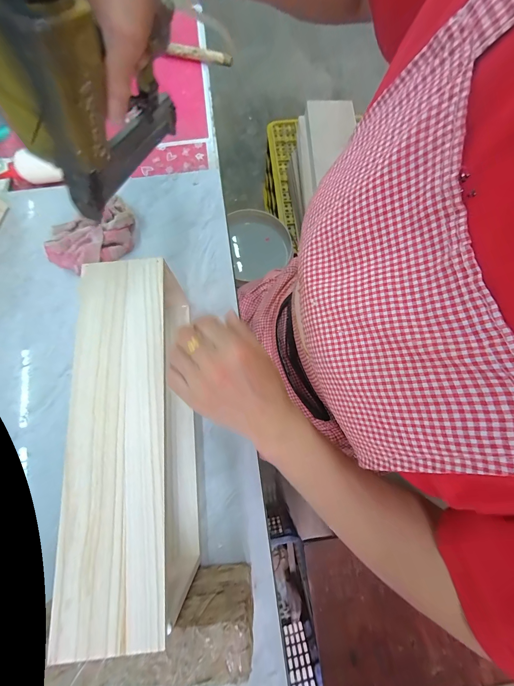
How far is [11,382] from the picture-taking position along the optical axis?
380 mm

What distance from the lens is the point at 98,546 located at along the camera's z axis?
0.221 m

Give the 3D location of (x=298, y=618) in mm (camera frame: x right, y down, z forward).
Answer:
(131, 856, 829)

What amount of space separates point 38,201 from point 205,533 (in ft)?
1.933

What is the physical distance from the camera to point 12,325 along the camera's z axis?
1.307ft

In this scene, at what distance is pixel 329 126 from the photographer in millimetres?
690

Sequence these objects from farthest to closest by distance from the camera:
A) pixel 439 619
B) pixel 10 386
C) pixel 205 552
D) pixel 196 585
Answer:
1. pixel 10 386
2. pixel 205 552
3. pixel 196 585
4. pixel 439 619

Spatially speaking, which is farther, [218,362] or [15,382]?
[15,382]

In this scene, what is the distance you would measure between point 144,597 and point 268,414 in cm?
17.1

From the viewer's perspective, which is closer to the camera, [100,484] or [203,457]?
[100,484]

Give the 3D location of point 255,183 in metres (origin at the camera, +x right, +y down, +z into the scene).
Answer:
(-0.008, -0.786, 1.313)

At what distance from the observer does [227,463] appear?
0.356 metres

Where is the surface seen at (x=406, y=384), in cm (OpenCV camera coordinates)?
(8.3, 2.3, 14.8)

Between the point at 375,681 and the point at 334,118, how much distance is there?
1.221 meters

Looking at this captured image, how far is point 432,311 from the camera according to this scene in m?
0.147

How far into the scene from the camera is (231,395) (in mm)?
232

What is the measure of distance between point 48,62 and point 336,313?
228mm

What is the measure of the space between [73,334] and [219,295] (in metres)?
0.227

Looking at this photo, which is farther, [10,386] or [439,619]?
[10,386]

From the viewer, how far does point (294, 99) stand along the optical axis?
1.696 meters

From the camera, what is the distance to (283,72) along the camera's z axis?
1600mm

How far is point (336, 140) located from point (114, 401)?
2.594 ft

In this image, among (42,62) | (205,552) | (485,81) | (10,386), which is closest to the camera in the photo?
(485,81)
